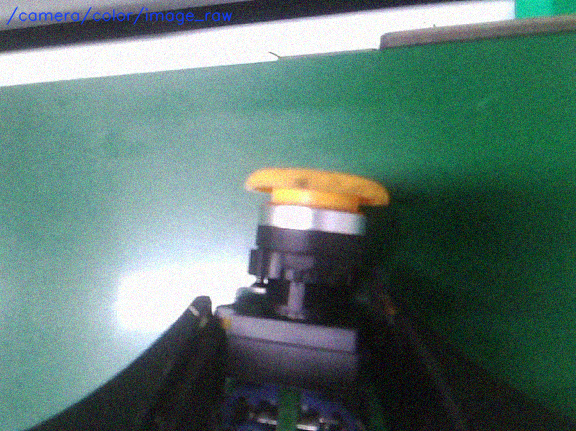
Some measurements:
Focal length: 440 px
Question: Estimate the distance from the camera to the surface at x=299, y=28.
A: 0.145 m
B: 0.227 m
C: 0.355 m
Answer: B

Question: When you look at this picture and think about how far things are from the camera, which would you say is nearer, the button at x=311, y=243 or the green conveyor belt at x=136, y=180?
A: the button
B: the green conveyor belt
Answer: A

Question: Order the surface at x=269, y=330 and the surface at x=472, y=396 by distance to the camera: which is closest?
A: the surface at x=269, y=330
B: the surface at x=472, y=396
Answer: B

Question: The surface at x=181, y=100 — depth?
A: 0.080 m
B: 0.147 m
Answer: B

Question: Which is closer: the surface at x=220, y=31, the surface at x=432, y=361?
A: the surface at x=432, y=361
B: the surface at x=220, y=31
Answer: A

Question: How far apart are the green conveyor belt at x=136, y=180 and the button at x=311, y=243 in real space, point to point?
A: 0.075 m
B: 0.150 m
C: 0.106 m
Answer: A

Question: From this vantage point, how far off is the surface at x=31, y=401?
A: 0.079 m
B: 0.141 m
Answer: B

